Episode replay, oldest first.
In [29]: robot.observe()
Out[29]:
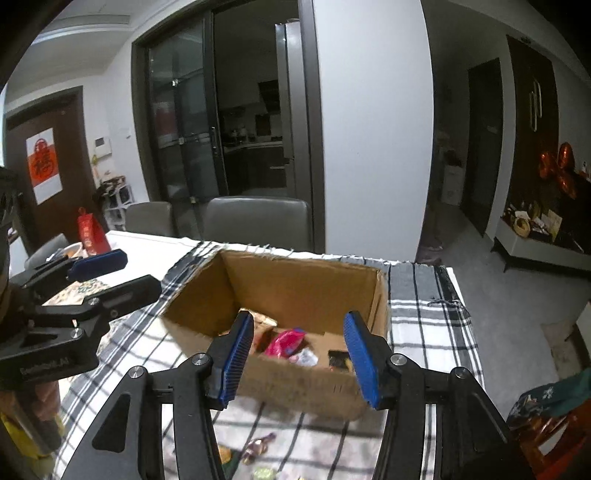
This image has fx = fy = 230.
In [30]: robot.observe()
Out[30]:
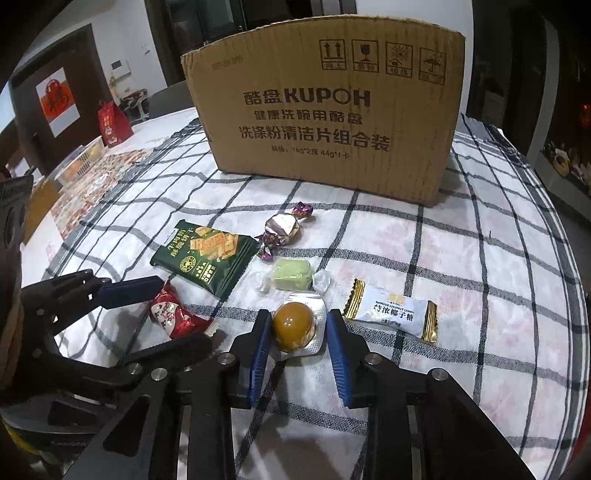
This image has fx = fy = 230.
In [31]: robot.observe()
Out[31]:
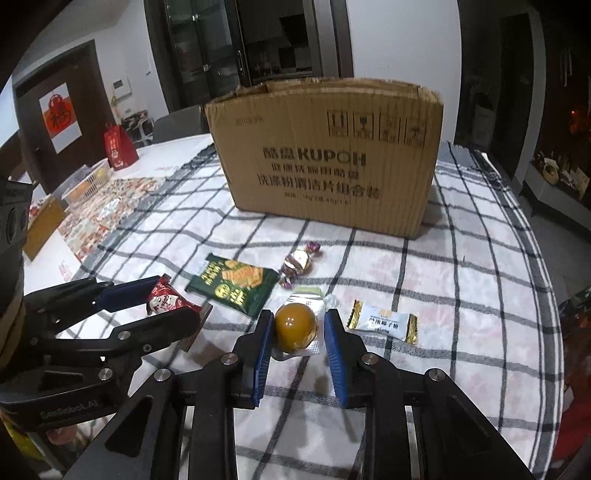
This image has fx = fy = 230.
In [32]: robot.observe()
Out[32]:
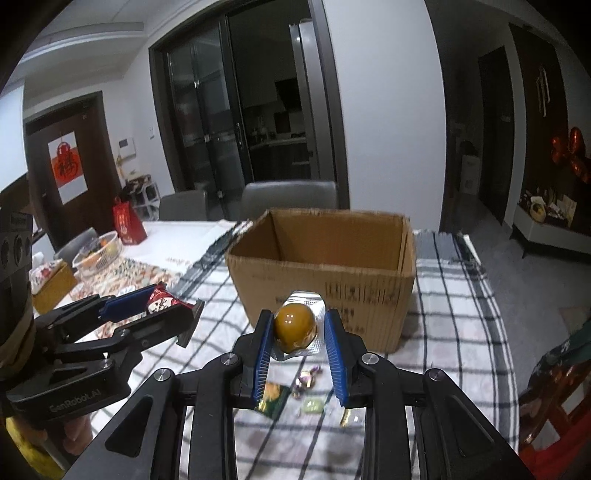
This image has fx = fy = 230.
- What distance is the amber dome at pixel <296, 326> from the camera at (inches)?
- 4.5 inches
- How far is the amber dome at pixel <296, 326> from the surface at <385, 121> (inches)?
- 50.4 inches
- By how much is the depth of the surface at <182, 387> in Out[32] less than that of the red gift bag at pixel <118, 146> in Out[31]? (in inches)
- 21.0 inches
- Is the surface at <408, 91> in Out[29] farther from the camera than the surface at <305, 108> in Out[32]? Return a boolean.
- false
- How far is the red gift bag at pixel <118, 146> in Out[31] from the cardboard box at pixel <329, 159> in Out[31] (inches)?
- 35.1 inches
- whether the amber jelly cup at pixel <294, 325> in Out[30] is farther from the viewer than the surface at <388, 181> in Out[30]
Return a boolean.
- false
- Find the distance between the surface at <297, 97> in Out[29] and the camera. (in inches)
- 44.4 inches
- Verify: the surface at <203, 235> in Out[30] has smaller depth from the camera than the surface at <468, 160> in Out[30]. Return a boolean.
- true
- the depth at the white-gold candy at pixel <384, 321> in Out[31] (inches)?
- 6.5 inches
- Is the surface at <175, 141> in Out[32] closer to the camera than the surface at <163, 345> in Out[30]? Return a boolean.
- false
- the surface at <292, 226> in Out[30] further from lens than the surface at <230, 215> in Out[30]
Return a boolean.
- false
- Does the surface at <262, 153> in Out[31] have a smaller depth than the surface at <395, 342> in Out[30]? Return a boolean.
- false
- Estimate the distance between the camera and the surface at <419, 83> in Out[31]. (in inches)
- 31.9 inches
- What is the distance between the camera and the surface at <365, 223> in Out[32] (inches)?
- 13.4 inches
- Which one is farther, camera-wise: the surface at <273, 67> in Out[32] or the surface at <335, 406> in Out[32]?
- the surface at <273, 67> in Out[32]
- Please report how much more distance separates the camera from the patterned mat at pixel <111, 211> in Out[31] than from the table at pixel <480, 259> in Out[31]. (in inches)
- 8.4 inches
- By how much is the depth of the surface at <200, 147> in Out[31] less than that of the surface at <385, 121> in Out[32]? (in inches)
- 17.9 inches
